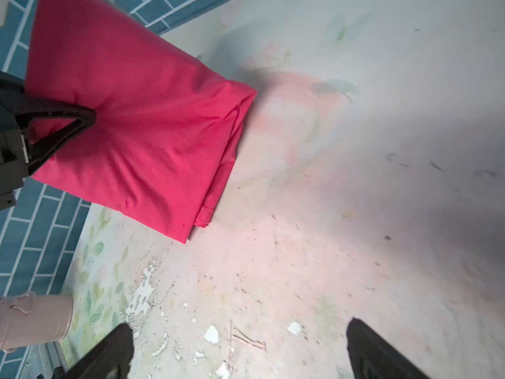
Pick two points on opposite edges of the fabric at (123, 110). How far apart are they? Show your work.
Real span ~ 16.9 cm
Endpoints: (86, 199), (156, 36)
Span in the image = sqrt((156 - 86)**2 + (199 - 36)**2) = 177 px
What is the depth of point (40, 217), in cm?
54.0
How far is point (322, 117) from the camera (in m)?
0.23
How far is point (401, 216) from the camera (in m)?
0.17
